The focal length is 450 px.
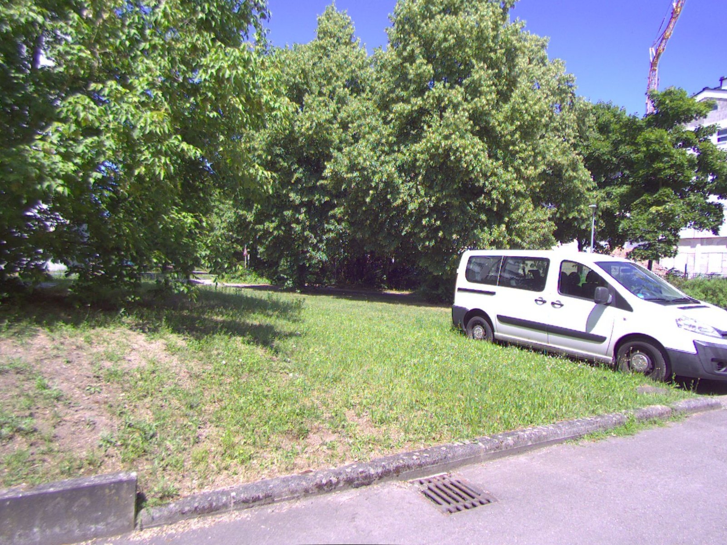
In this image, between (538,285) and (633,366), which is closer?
(633,366)

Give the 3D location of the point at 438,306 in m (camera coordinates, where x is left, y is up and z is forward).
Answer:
(-2.61, -1.15, 15.72)

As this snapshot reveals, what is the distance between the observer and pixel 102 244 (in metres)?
5.09

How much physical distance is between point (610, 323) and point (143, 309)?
6613 mm

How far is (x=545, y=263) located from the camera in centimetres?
778

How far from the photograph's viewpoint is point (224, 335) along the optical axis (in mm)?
5411

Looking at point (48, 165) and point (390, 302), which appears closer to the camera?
point (48, 165)

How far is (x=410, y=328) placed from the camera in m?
8.84

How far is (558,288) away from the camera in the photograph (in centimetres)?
777

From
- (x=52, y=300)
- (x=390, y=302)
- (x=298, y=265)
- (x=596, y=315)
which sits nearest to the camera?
(x=52, y=300)

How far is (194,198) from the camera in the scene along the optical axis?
22.5 ft

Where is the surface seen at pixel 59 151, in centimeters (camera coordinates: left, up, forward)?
(325, 124, 471)

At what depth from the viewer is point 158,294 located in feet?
24.6

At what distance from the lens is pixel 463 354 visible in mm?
6579

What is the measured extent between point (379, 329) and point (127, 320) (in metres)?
4.20

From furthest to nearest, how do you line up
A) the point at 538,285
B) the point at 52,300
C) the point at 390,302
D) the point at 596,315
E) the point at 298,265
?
the point at 298,265 > the point at 390,302 > the point at 538,285 > the point at 596,315 > the point at 52,300

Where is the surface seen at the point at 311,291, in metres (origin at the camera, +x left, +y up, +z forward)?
(2.53, -0.89, 21.87)

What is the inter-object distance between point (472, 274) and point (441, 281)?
27.6ft

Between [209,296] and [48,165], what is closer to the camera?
[48,165]

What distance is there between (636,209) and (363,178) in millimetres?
13482

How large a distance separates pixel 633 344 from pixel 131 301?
719cm

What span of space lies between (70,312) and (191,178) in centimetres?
395

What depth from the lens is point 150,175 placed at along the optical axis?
457 centimetres
